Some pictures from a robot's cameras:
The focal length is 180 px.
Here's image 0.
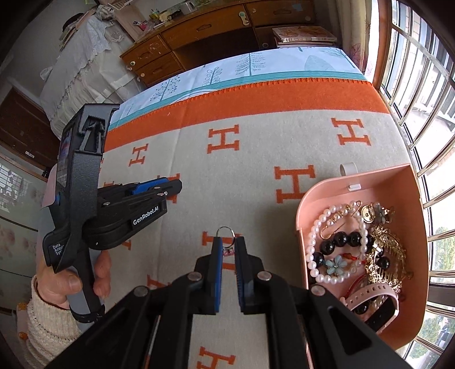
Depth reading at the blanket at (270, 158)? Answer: around 0.202 metres
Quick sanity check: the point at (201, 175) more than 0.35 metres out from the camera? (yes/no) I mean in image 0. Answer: no
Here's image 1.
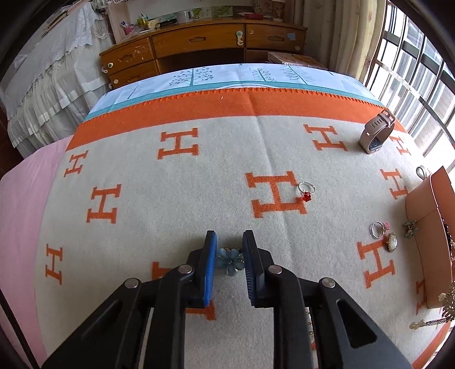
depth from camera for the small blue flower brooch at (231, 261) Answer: around 0.117 metres
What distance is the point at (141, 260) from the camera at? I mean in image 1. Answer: around 0.123 metres
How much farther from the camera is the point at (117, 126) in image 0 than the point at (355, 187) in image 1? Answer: 0.249 metres
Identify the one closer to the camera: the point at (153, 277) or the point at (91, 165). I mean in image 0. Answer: the point at (91, 165)
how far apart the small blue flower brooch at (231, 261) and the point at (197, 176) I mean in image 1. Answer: around 0.083 metres
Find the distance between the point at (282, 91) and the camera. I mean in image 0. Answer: around 0.236 metres
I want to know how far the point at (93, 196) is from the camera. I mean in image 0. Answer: around 0.096 metres
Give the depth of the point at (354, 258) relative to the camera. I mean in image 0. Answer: around 0.123 metres
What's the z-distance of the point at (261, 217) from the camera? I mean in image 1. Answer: around 0.137 metres
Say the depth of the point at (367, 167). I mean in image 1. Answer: around 0.156 metres
